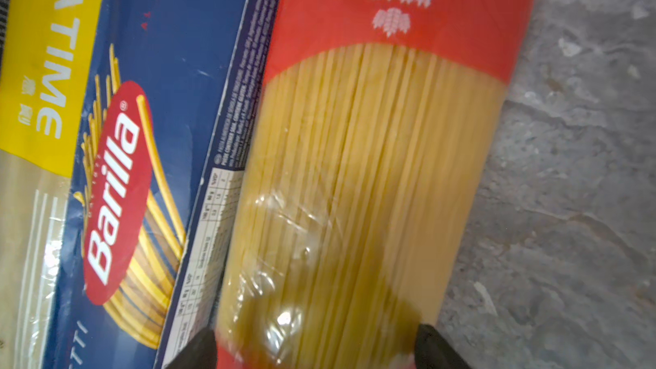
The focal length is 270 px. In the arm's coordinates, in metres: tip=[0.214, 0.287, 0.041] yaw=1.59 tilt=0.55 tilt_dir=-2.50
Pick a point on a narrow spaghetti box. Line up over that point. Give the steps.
Narrow spaghetti box: at (188, 11)
Spot straight below the gripper: (308, 342)
Error right in the image ≈ -0.039 m
Error up in the image ≈ 0.106 m
Image right, in the arm's axes = (cos(yaw), sin(yaw)) = (cos(1.59), sin(1.59)) = (-0.019, 1.000)
Image up, in the arm's axes = (-sin(yaw), cos(yaw)) = (-1.000, -0.019)
Move = error right × image right + error up × image up = -0.039 × (-0.019, 1.000) + 0.106 × (-1.000, -0.019) = (-0.105, -0.041) m
New position = tip + move = (0.214, 0.287) + (-0.105, -0.041) = (0.109, 0.246) m
Length of the move = √((-0.105)² + (-0.041)²) = 0.113 m
Lined up before moving (within 0.02 m)? 0.113 ≥ 0.02, so no
